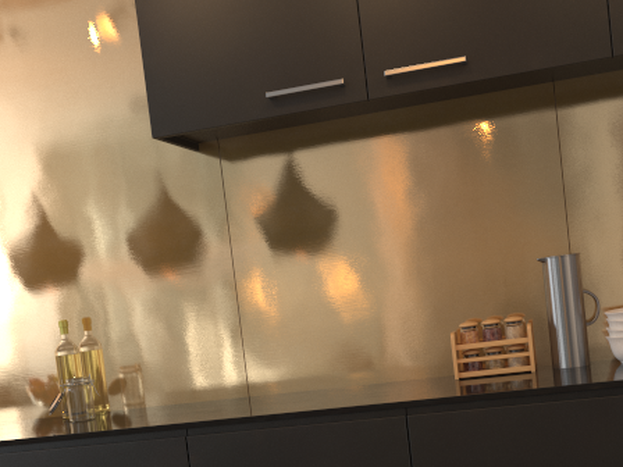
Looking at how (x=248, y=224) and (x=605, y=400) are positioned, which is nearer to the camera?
(x=605, y=400)

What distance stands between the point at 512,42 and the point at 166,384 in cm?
159

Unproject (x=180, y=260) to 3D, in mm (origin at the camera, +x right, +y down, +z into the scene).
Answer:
(-447, 90, 4221)

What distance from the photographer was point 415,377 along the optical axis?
406cm

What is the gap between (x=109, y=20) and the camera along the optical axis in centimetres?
429

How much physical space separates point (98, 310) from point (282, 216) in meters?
0.73

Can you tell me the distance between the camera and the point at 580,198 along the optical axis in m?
3.99

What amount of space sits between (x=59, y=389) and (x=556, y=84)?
193 centimetres

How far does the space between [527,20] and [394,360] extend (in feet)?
3.77

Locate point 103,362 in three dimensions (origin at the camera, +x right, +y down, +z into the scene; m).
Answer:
(-0.73, 0.44, 4.26)

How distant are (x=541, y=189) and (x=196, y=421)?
134 centimetres

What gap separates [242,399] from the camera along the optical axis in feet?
13.4

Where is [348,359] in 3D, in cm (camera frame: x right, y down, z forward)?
(12, 42, 411)

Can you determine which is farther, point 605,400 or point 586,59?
point 586,59

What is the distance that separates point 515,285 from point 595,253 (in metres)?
0.26

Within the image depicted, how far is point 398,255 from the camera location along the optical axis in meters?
4.08

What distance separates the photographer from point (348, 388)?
158 inches

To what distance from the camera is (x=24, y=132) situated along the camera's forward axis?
4335mm

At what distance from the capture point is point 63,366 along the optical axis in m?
4.13

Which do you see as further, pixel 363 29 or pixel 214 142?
pixel 214 142

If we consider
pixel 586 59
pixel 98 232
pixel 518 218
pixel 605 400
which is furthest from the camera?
pixel 98 232

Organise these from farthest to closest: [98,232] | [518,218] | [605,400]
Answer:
1. [98,232]
2. [518,218]
3. [605,400]

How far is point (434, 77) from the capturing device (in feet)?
11.8
